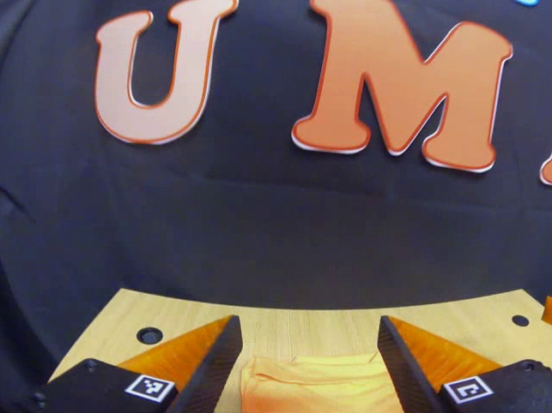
<question>Along the viewing direction, how far away is the pale wood-grain table at <311, 327>, in millimetres?</question>
<answer>498 millimetres</answer>
<question>What is the depth value of point <356, 367>, in millimetres?</question>
<answer>385 millimetres</answer>
<question>whether point <380, 156> is farther from the viewer than point <344, 320></question>
<answer>No</answer>
